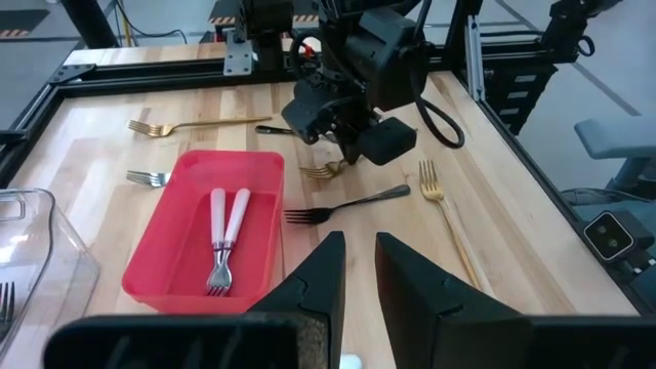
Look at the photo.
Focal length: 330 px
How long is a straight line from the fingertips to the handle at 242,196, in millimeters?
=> 341 mm.
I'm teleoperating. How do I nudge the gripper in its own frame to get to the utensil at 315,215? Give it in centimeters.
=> Left: 3.1 cm; down: 12.1 cm; forward: 28.5 cm.
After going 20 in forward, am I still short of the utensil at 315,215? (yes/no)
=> No.
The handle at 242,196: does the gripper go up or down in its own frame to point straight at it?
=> Down.
